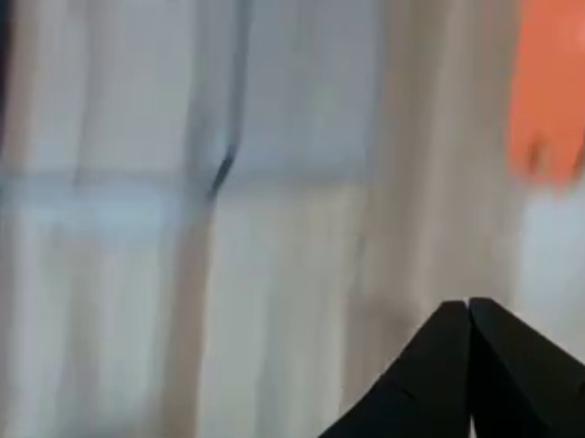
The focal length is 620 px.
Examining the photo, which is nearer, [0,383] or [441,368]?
[441,368]

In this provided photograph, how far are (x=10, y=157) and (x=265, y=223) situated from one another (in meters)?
0.253

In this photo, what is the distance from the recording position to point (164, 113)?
38.1 cm

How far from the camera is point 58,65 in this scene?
452mm

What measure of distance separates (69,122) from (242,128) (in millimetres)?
158

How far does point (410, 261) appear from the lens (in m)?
0.273

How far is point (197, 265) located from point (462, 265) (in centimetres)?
16.4

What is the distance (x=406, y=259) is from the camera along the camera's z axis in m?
0.274

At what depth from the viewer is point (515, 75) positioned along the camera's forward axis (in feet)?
0.786

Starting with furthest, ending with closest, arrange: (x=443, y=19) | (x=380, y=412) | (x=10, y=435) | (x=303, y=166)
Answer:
(x=10, y=435), (x=303, y=166), (x=443, y=19), (x=380, y=412)

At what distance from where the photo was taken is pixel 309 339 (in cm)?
31.0

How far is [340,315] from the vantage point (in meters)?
0.298

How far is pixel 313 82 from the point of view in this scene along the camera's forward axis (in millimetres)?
309

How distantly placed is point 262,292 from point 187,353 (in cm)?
6.9

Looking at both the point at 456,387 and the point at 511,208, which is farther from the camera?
the point at 511,208

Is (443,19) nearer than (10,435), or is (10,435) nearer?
(443,19)

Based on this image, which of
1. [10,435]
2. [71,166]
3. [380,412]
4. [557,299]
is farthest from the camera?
[10,435]

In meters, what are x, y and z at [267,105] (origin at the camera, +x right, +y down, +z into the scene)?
(-0.011, -0.059, 0.329)

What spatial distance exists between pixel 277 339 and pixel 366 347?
5.6 cm

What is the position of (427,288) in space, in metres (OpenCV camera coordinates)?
(0.060, 0.031, 0.267)

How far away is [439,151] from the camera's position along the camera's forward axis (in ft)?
0.866

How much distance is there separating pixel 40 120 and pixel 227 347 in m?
0.228

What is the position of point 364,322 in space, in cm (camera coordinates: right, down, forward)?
(3.5, 4.9, 28.9)
